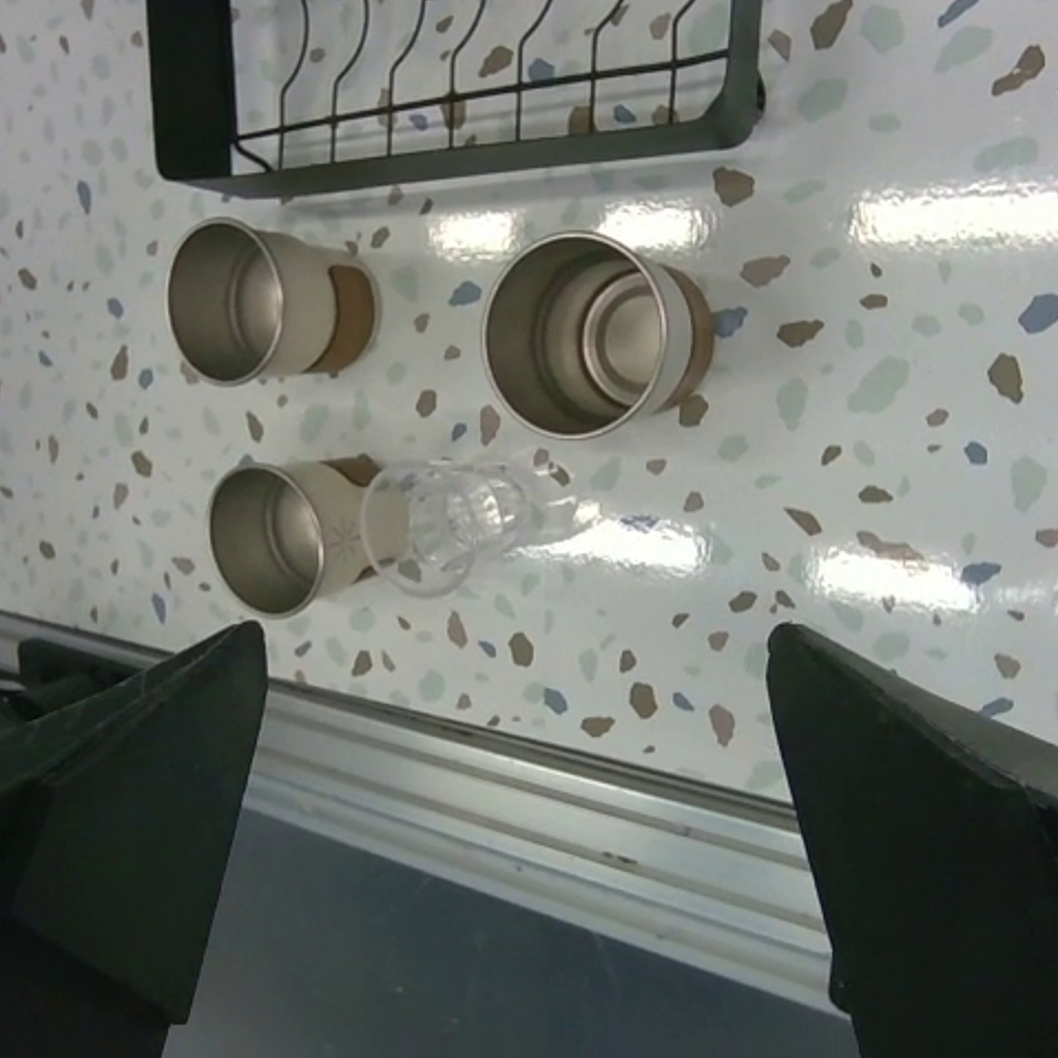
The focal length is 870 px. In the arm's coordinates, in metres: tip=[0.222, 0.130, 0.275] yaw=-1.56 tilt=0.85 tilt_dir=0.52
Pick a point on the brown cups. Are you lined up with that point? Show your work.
Brown cups: at (583, 328)
Going straight down, the gripper lands at: (814, 497)
Gap right in the picture ~ -0.106 m
Gap up in the picture ~ 0.075 m
Picture right, in the arm's axes = (cos(yaw), sin(yaw)) = (cos(-1.56), sin(-1.56)) = (0.011, -1.000)
Picture up, in the arm's axes = (-sin(yaw), cos(yaw)) = (1.000, 0.011)
Move = gap right * picture right + gap up * picture up = -0.106 * (0.011, -1.000) + 0.075 * (1.000, 0.011) = (0.074, 0.107) m
New position = tip + move = (0.222, 0.130) + (0.074, 0.107) = (0.296, 0.237) m
Length of the move = sqrt(0.074**2 + 0.107**2) = 0.130 m
Lined up (within 0.02 m)? 0.130 >= 0.02, so no
